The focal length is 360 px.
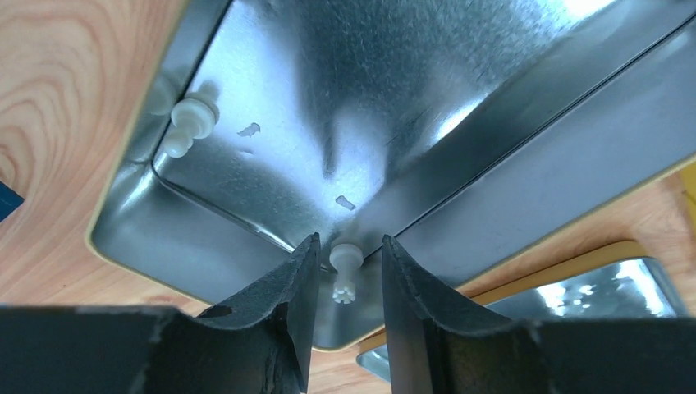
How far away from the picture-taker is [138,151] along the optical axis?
5.52 inches

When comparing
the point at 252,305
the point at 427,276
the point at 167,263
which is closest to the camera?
the point at 252,305

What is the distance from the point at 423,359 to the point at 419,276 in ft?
0.13

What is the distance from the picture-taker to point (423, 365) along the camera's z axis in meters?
0.06

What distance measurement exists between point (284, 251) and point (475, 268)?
96mm

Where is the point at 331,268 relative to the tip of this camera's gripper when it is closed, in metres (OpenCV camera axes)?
(-0.011, 0.019, 0.040)

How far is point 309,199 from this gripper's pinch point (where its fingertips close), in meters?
0.03

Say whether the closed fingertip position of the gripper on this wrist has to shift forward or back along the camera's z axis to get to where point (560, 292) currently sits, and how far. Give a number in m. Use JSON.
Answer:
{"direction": "forward", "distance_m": 0.044}

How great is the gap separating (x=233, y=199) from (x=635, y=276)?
0.665ft

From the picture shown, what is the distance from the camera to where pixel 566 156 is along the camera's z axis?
12.6 cm

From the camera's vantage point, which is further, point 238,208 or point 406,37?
point 238,208

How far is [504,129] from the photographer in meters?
0.14

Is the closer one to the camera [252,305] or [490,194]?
[252,305]

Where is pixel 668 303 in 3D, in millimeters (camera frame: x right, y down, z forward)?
(169, 55, 189)

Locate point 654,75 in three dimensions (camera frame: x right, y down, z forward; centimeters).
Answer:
(10.0, -4.2, 11.7)

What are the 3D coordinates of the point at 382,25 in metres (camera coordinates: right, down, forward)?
(0.009, -0.057, 0.115)

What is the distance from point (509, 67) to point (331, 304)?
0.411 feet

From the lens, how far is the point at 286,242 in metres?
0.18

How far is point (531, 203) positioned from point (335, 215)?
0.277 feet

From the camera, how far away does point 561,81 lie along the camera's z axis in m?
0.12

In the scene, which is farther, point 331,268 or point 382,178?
point 331,268

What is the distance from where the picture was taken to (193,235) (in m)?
0.16

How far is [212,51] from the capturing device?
0.402 feet

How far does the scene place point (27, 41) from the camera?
129mm

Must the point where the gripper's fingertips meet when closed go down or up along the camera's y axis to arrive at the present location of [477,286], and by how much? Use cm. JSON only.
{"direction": "down", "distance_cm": 3.2}

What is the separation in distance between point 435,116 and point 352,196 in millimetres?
52

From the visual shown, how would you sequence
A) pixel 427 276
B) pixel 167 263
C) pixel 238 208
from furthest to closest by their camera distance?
pixel 238 208
pixel 167 263
pixel 427 276
